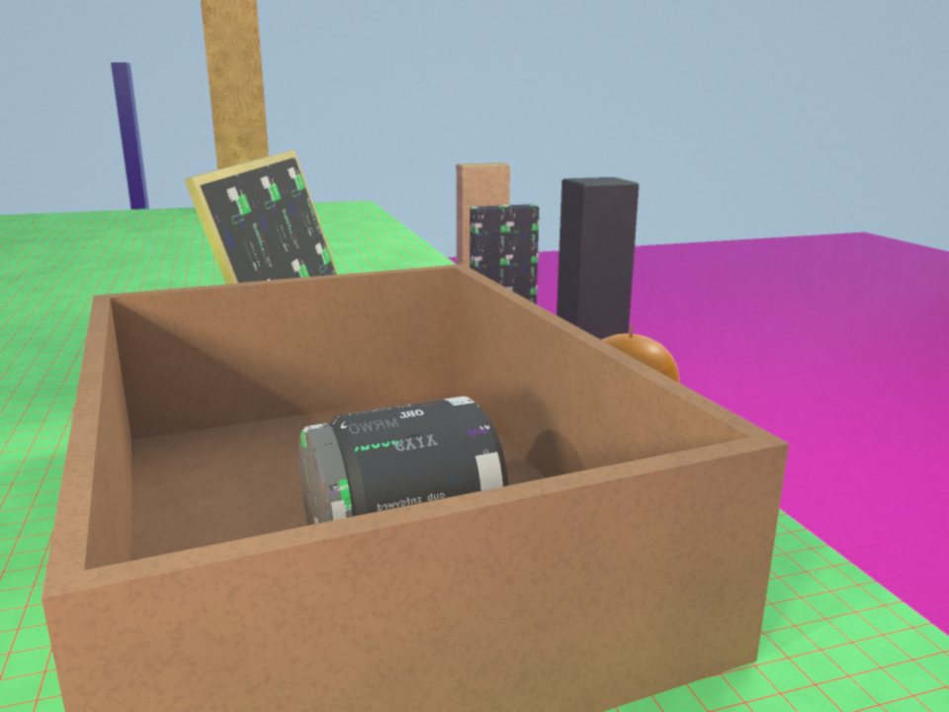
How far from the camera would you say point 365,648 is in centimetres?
29.9

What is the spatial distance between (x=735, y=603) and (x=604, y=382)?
0.151 meters

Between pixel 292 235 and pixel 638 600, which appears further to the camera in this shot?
pixel 292 235

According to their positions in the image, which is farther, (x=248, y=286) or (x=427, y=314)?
(x=427, y=314)

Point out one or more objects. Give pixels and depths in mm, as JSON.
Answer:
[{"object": "jar", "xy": [398, 458], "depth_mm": 420}]

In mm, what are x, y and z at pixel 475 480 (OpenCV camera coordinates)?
(1, 68, 430)

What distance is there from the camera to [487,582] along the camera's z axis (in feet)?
1.026

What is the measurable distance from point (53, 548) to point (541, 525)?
0.177 m

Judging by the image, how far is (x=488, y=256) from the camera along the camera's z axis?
2090mm

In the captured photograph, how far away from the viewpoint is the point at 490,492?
1.019ft

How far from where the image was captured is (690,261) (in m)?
5.008

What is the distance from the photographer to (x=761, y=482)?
35.5 centimetres

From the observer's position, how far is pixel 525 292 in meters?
2.154

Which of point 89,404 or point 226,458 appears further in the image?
point 226,458

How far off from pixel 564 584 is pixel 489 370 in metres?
0.326

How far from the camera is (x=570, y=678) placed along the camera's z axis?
34.7cm

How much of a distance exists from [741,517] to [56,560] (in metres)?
0.278

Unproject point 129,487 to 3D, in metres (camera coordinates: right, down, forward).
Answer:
(-0.235, 0.089, 0.536)
